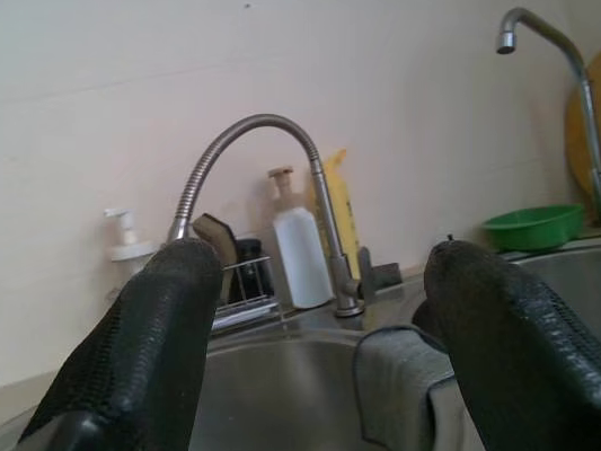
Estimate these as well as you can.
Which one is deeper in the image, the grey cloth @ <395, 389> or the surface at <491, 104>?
The surface at <491, 104>.

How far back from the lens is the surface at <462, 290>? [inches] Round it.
3in.

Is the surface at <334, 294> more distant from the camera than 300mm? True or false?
True.

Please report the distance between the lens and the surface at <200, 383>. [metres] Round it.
0.09m.

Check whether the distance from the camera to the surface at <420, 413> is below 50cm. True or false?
True.

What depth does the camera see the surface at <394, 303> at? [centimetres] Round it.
57cm.

